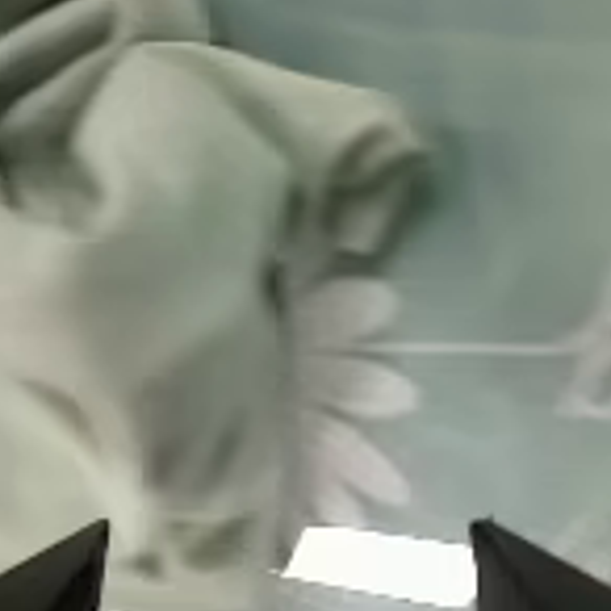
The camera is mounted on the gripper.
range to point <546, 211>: 18.2 cm
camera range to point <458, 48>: 18.3 cm
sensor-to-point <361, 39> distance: 19.6 cm
